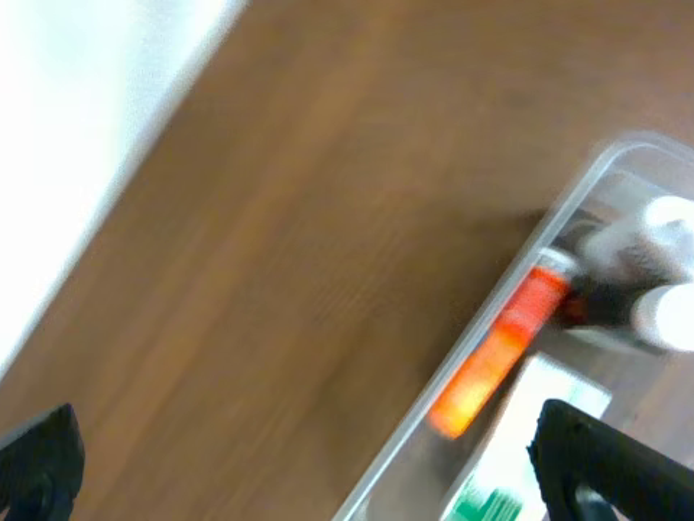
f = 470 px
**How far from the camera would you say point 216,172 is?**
0.407 meters

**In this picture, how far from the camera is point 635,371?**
0.331 meters

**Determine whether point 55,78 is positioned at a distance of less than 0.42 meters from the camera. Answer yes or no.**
yes

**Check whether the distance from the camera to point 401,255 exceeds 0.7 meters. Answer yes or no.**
no

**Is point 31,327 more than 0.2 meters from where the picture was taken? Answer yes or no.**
yes

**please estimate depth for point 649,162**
0.353 meters

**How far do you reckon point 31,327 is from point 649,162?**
0.533 meters

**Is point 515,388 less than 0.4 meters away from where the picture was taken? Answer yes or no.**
yes

